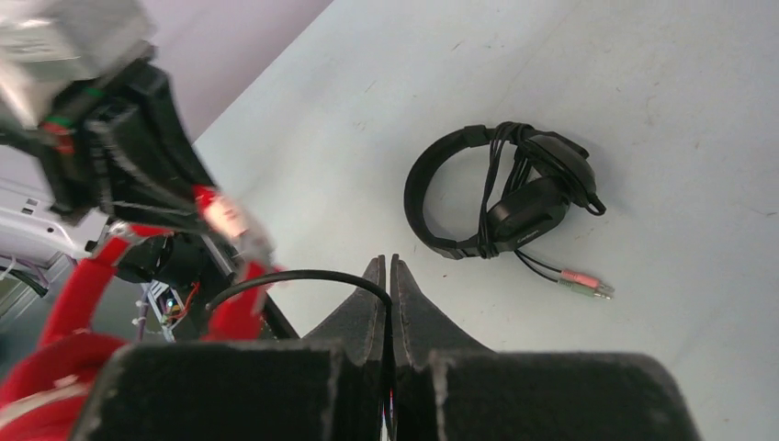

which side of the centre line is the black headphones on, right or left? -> right
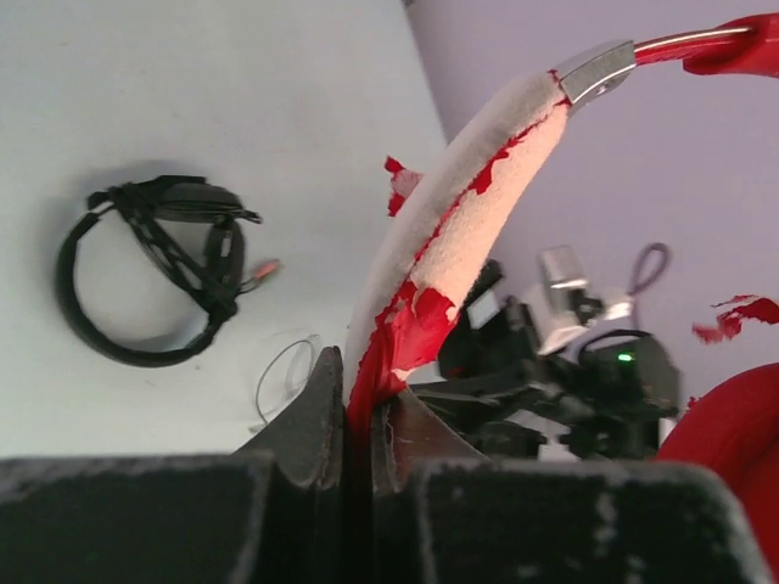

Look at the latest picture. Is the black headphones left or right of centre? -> left
